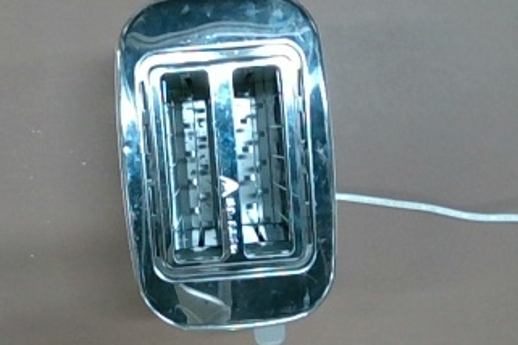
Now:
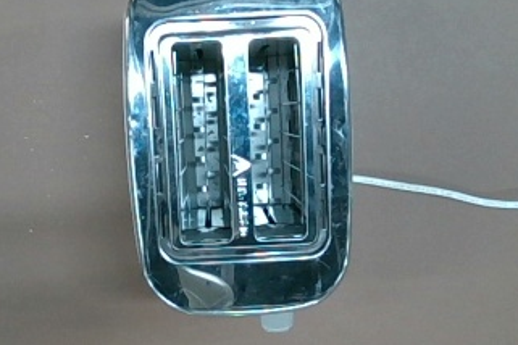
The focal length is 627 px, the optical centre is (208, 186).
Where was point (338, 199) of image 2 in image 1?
[322, 215]
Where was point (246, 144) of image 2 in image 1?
[233, 166]
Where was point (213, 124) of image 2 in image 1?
[204, 149]
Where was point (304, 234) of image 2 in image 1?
[291, 250]
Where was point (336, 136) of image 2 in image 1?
[318, 156]
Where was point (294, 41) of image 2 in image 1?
[276, 68]
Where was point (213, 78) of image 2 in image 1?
[203, 104]
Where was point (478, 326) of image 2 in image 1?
[467, 336]
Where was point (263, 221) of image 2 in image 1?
[254, 239]
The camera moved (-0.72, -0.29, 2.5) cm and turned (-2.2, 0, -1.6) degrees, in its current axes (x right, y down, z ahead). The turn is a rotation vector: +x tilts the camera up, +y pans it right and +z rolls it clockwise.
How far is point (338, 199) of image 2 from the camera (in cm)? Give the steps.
In image 1: (322, 215)
Lens distortion: small
Corrected for the turn = (322, 215) rotated by (2.2, 0, 1.6) degrees = (321, 194)
Shift in x = 321 - 338 = -17 px
Pixels from centre = 321 - 208 = 113 px
Depth = (focal length * move right - pixels from centre * move ahead) / shift = (627 * (-0.72) - 113 * 2.5) / (-17) = (-451.44 - 282.5) / (-17) = -733.94 / (-17) = 43.2 cm
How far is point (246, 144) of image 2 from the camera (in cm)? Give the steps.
In image 1: (233, 166)
Lens distortion: small
Corrected for the turn = (233, 166) rotated by (2.2, 0, 1.6) degrees = (234, 143)
Shift in x = 234 - 246 = -12 px
Pixels from centre = 234 - 208 = 26 px
Depth = (focal length * move right - pixels from centre * move ahead) / shift = (627 * (-0.72) - 26 * 2.5) / (-12) = (-451.44 - 65) / (-12) = -516.44 / (-12) = 43.0 cm
